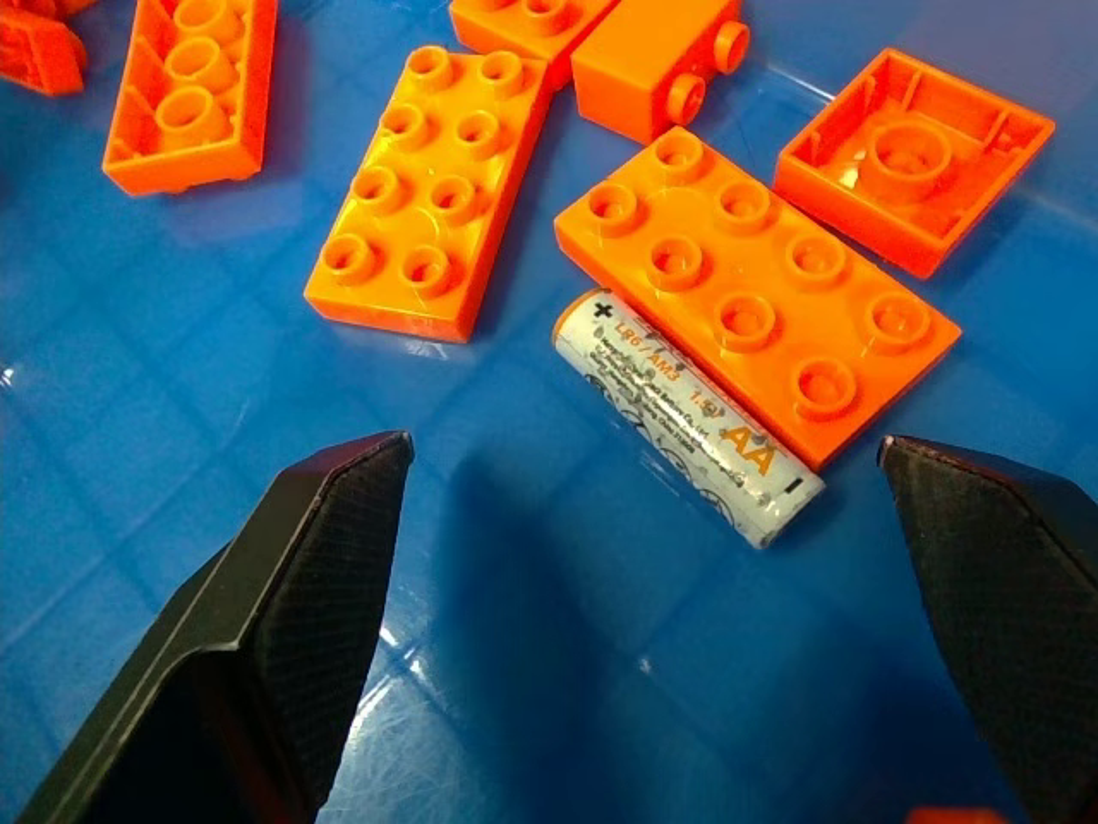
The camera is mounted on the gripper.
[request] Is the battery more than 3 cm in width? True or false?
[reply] False
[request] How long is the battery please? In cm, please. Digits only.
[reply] 4.7
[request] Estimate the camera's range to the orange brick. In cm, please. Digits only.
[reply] 10.9
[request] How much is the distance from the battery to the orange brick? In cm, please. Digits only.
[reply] 2.2
